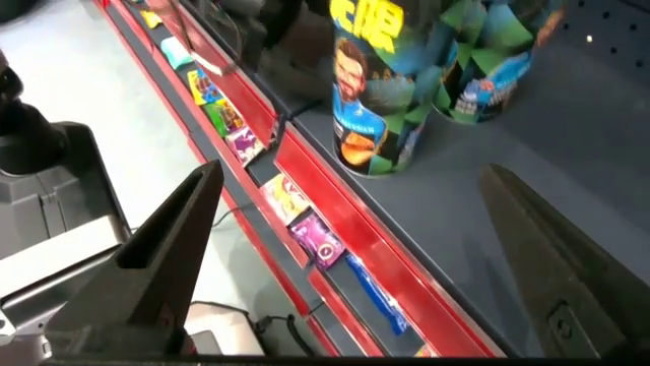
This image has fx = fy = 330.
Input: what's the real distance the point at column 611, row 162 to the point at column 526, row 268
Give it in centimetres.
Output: About 24.7 centimeters.
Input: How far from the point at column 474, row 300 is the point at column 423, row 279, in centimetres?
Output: Somewhere around 3.4 centimeters.
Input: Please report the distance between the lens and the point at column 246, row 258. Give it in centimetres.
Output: It's 116.7 centimeters away.
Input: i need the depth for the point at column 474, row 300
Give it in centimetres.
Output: That's 21.4 centimeters.
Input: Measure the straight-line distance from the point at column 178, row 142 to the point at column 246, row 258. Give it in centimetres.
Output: Somewhere around 62.5 centimeters.
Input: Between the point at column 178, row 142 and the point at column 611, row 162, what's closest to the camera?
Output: The point at column 611, row 162, by the look of it.
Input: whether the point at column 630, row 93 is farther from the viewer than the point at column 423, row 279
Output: Yes
